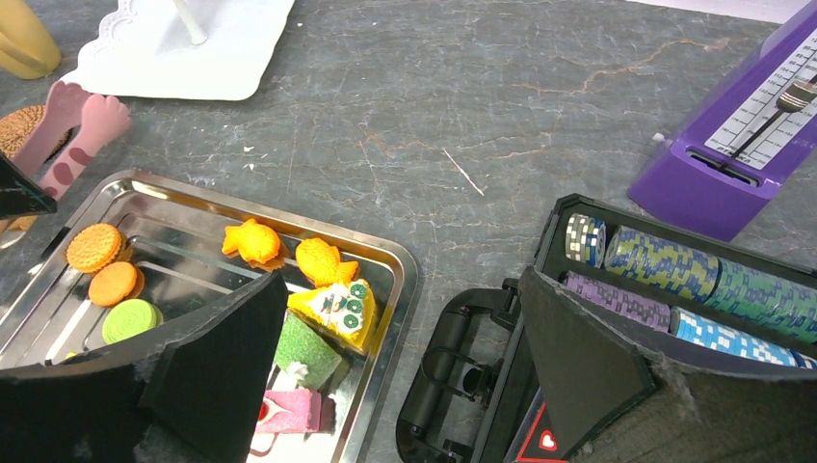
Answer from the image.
[request] How far away is the yellow wedge cake seen at x=338, y=306 from the hand's fingertips?
[reply] Around 179mm.
[request] Say whether the arm needs to shift left or right to align with the green cake seen at x=304, y=349.
[reply] Left.
[request] In the left-right direction, how far is the pink cake seen at x=290, y=415 from the fingers?
[reply] 79mm to the left.
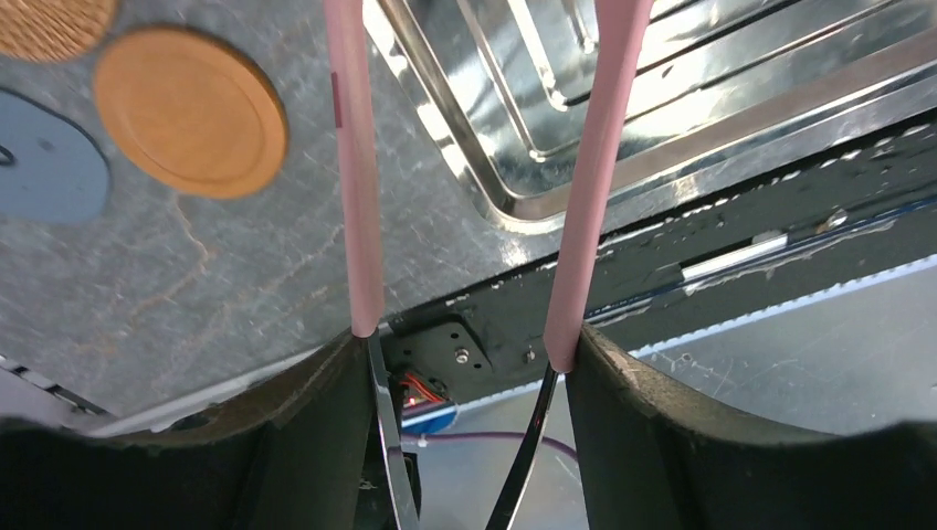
[request] How far away is the wooden coaster seen at x=190, y=109 from the hand's fingertips?
[reply] Around 193mm.
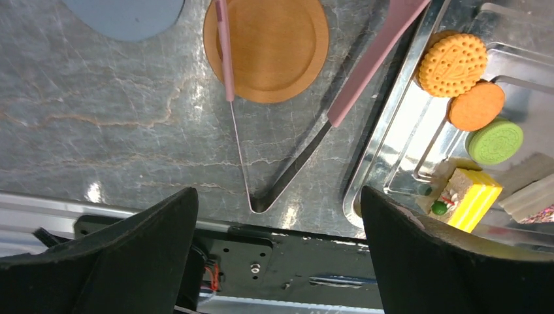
[request] How far away is the orange biscuit seen at x=475, y=107 from the hand's fingertips?
[reply] Around 197mm.
